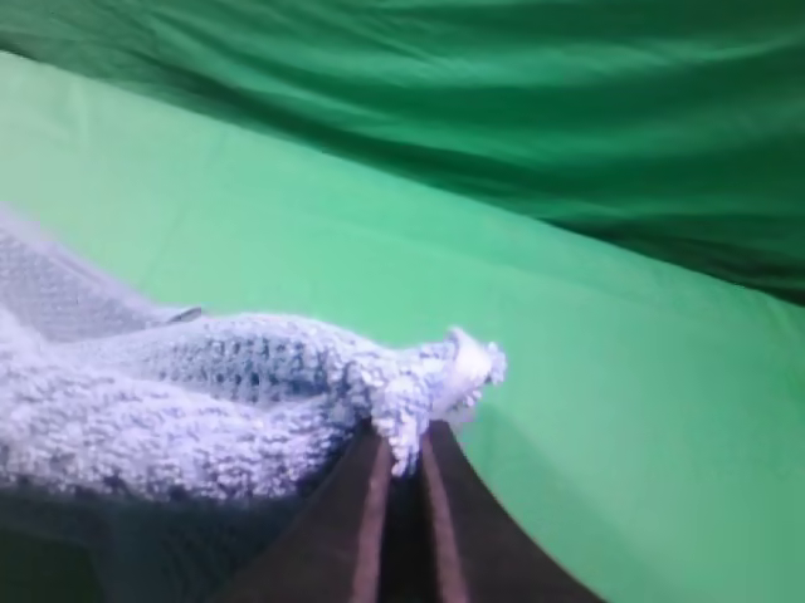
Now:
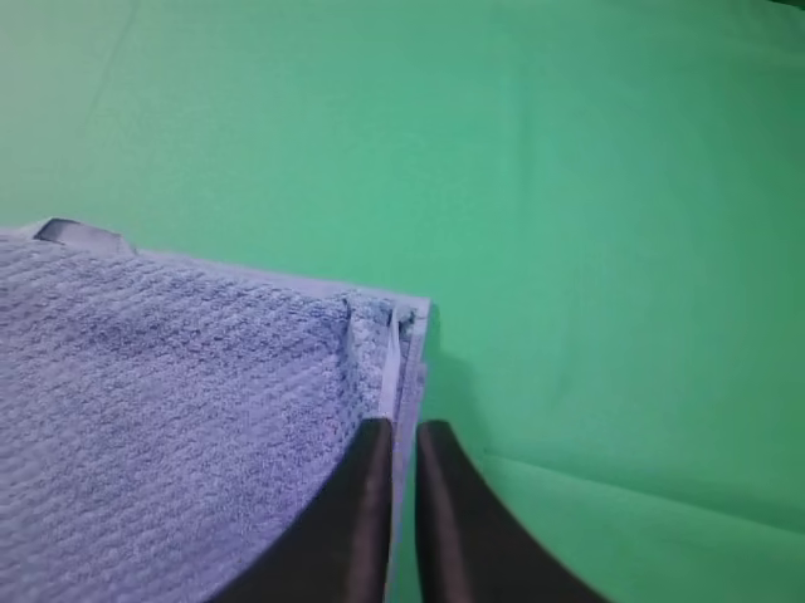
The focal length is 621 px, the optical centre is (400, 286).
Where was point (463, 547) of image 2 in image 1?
on the gripper
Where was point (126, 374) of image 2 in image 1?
out of view
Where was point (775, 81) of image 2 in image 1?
[751, 370]
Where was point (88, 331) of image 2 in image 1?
out of view
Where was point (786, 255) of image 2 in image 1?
[763, 562]
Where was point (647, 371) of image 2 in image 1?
out of view
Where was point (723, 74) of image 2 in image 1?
[701, 361]
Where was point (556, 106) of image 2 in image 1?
[539, 385]
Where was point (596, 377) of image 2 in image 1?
out of view
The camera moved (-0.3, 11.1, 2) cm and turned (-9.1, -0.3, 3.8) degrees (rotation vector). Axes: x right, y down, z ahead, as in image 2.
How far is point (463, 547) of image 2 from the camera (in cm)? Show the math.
Match in image 1: it moves with the camera, so can't triangulate
Estimated depth ≈ 8.9 cm
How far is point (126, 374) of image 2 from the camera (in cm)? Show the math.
Match in image 1: out of view, so can't triangulate
Estimated depth ≈ 32.0 cm
